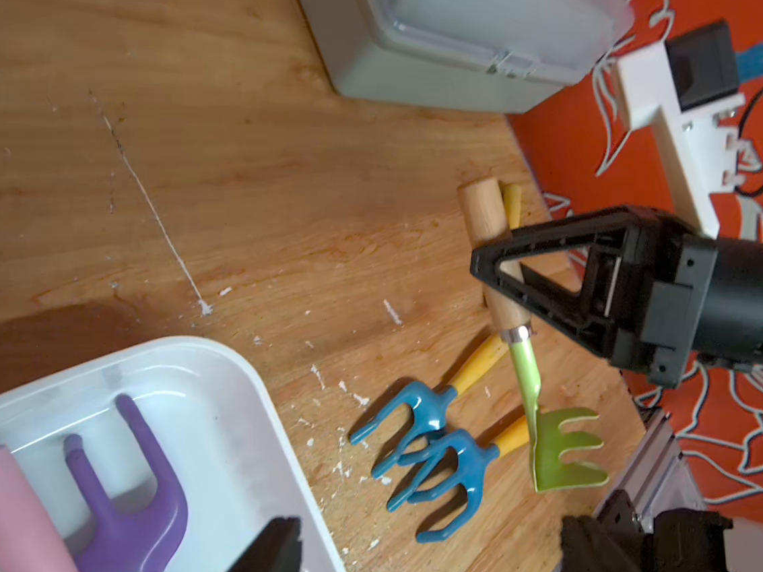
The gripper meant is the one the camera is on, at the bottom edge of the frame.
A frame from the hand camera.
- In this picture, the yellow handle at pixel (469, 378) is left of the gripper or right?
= right
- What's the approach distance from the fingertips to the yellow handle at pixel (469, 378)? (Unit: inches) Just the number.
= 12.3
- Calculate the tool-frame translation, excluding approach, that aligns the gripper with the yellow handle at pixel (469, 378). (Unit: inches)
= right 1.8; down 8.2
